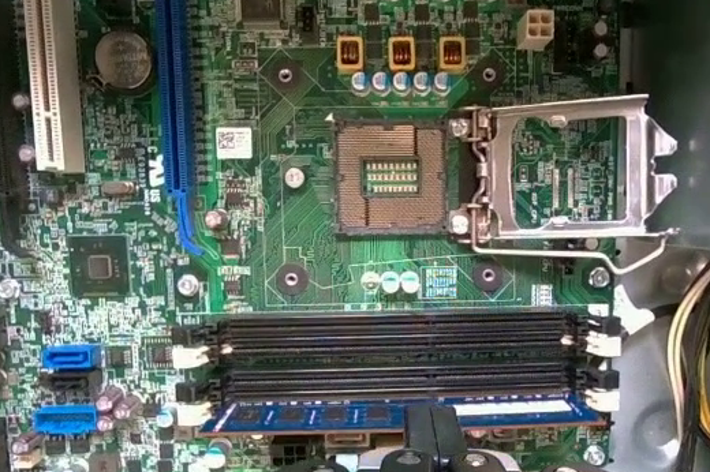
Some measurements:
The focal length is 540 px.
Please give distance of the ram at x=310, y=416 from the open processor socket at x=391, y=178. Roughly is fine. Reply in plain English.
About 91 millimetres, straight-line.
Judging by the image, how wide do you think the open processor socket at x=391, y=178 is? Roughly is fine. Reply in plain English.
39 millimetres wide.
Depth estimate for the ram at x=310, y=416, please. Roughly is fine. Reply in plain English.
Close to 190 millimetres.
